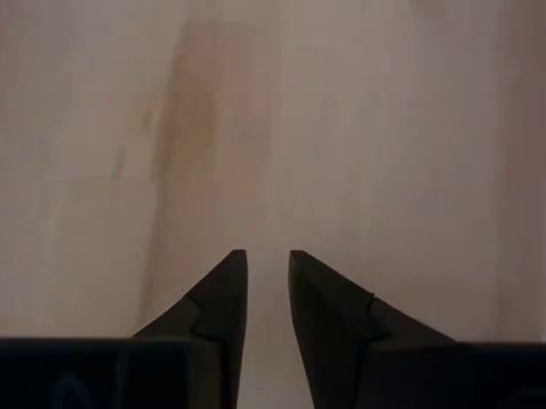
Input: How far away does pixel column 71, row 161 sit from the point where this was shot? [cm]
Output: 16.5 centimetres.
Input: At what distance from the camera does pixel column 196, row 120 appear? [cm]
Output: 15.8 centimetres.
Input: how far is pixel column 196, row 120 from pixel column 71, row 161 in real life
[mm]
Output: 64 millimetres.
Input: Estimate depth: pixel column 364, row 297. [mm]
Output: 77 millimetres.
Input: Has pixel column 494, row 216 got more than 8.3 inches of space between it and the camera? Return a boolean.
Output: False
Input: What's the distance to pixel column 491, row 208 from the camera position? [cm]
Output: 13.6 centimetres.
